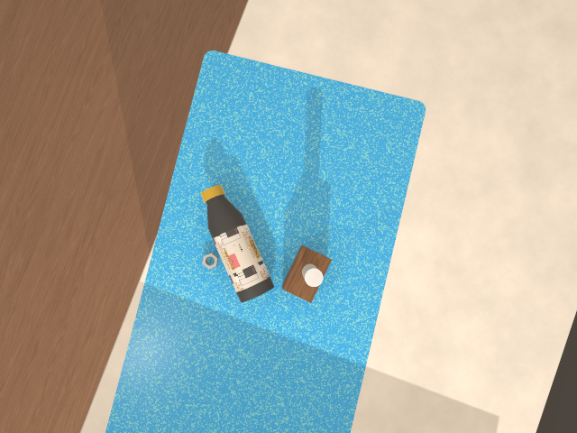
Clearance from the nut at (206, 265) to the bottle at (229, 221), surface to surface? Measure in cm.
About 1.0 centimetres
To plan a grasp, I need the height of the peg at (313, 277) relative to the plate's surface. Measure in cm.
About 6.9 centimetres
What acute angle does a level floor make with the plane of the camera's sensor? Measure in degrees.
About 3 deg
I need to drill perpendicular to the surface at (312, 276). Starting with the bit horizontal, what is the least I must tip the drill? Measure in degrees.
About 89 deg
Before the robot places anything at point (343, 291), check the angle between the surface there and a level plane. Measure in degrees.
About 0 deg
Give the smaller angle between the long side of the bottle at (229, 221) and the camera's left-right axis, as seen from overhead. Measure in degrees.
About 66 deg
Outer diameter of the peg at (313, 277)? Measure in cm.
About 2.0 centimetres
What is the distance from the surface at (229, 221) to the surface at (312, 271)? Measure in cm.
About 14.0 centimetres
